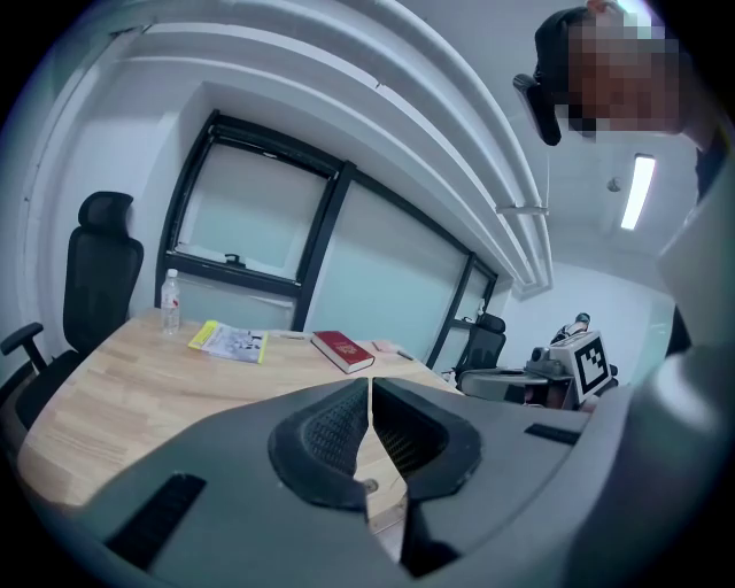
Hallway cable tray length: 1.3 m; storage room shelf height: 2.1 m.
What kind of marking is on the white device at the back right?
It has a black and white square marker pattern, like a fiducial tag.
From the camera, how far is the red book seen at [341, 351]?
0.72 metres
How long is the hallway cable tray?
1.3 m
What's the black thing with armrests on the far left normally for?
It's an office chair, used for sitting at a desk.
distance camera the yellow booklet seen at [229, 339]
0.54 metres
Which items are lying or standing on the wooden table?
Clear bottle, yellow magazine or booklet, red book, a few small items
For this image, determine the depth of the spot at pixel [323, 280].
1.24 metres
